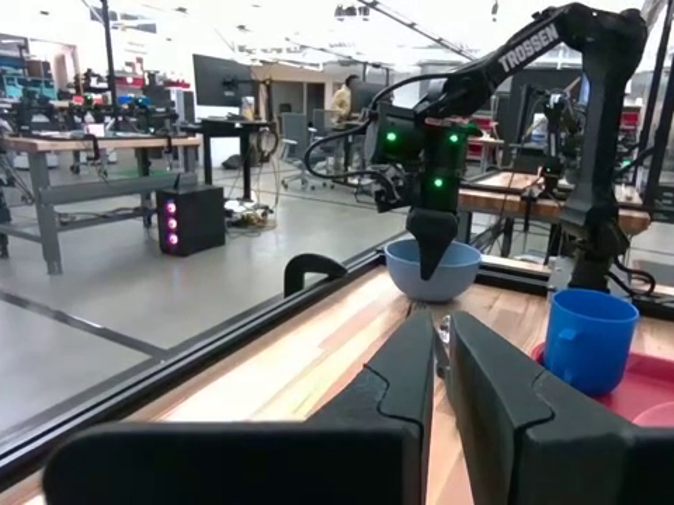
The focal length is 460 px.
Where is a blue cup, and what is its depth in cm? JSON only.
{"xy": [593, 323], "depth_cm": 44.4}
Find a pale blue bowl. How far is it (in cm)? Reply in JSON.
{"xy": [452, 278], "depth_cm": 66.7}
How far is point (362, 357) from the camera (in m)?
0.531
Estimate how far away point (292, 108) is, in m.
5.292
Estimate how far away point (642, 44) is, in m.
0.622
